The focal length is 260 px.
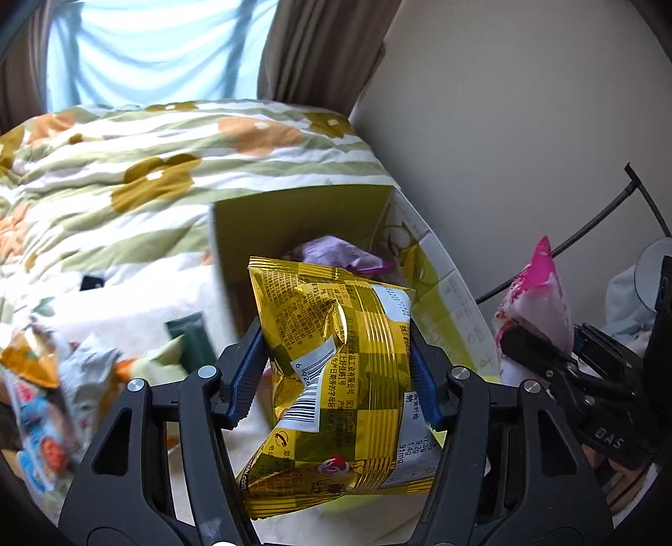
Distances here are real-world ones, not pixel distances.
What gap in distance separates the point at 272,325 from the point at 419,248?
271 millimetres

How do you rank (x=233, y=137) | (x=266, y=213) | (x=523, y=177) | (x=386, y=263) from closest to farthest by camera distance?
(x=266, y=213) < (x=386, y=263) < (x=523, y=177) < (x=233, y=137)

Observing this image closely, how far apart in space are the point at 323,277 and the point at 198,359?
22.9 centimetres

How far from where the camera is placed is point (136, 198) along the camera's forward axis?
51.2 centimetres

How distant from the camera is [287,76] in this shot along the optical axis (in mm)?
1015

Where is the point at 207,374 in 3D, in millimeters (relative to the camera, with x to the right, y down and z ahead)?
(-43, 39, 72)

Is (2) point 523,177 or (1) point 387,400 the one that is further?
(2) point 523,177

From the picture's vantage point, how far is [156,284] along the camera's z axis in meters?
0.290

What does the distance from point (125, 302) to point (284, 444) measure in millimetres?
324

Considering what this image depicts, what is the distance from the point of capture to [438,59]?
0.751 metres

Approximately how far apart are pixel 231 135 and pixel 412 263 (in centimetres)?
71.6

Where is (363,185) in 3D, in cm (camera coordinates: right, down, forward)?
(3.5, -9.5, 32.1)

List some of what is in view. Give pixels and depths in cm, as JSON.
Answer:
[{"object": "crumpled gold snack bag", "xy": [349, 366], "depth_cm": 8.3}, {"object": "open cardboard box", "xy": [294, 214], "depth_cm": 30.2}, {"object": "flowered quilt", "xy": [147, 160], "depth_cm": 57.9}, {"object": "purple packet", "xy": [336, 252], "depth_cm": 28.8}, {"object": "wall", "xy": [504, 126], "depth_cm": 61.5}]

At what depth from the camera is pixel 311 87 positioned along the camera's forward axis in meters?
1.153

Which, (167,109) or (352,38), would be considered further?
(352,38)

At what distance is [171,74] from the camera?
0.842 m

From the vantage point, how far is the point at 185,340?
254 mm

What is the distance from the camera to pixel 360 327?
0.091 m
